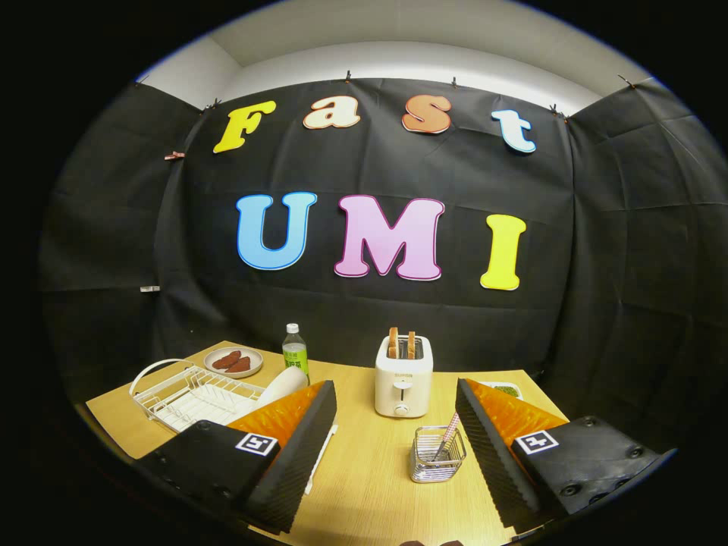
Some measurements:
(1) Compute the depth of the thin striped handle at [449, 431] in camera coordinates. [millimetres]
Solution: 293 millimetres.
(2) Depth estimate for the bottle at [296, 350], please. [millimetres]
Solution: 564 millimetres.
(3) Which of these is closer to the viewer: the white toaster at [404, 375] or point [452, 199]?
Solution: The white toaster at [404, 375].
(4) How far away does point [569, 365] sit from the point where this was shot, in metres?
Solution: 0.646 metres.
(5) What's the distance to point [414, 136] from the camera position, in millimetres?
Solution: 786 millimetres.
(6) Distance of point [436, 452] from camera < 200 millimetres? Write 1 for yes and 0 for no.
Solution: 0
